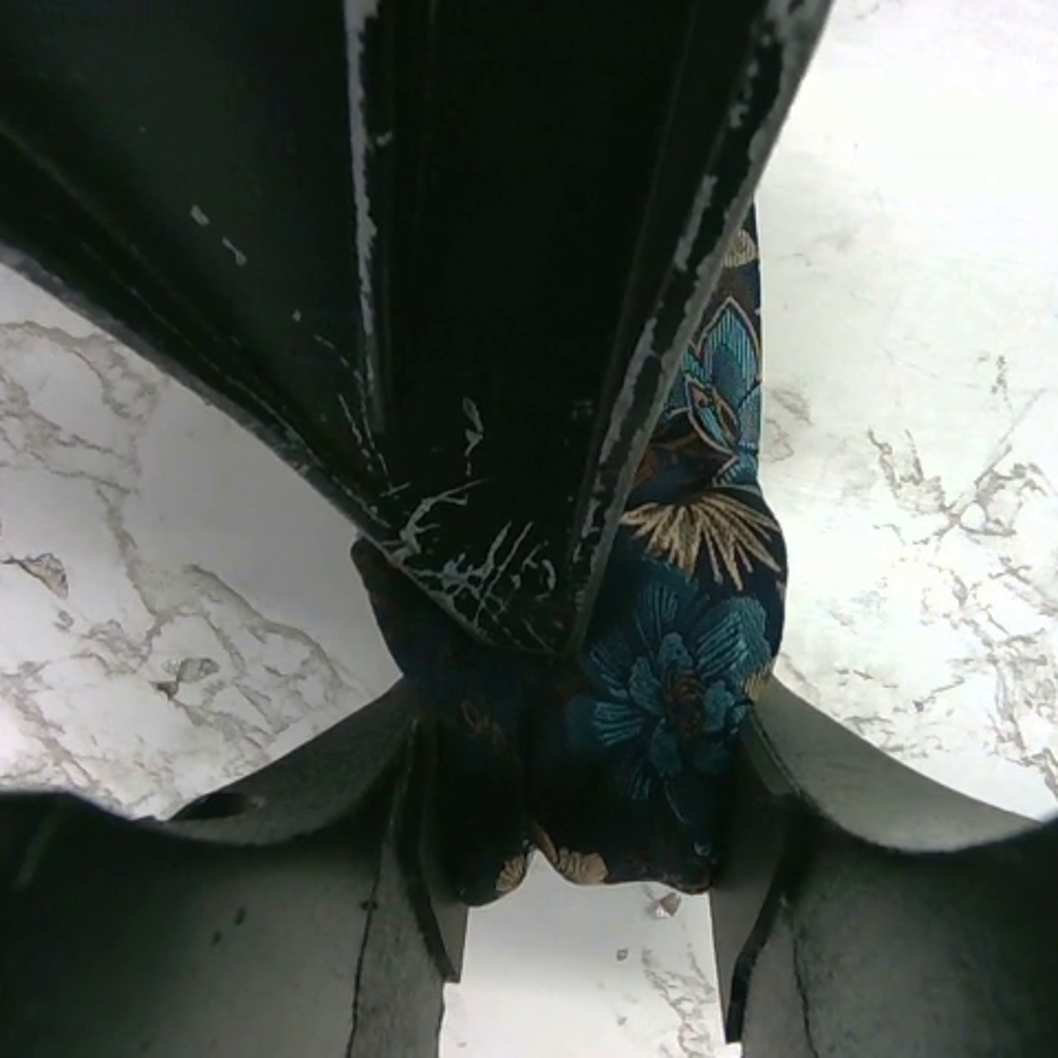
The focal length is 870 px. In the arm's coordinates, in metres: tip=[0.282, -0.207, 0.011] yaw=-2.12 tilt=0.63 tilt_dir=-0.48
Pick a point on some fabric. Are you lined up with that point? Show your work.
Fabric: at (591, 759)
Going straight down, the gripper lands at: (591, 640)
Error right in the image ≈ 0.003 m
Error up in the image ≈ 0.007 m (as if seen from straight overhead; perspective puts the point's pixel below the landing spot)
Image right, in the arm's axes = (cos(yaw), sin(yaw)) = (cos(-2.12), sin(-2.12)) = (-0.522, -0.853)
Image up, in the arm's axes = (-sin(yaw), cos(yaw)) = (0.853, -0.522)
Move = error right × image right + error up × image up = 0.003 × (-0.522, -0.853) + 0.007 × (0.853, -0.522) = (0.004, -0.006) m
Goal = tip + move = (0.282, -0.207) + (0.004, -0.006) = (0.286, -0.213) m
Distance to move = √(0.004² + (-0.006)²) = 0.007 m
Lined up (within 0.02 m)? 0.007 < 0.02, so yes
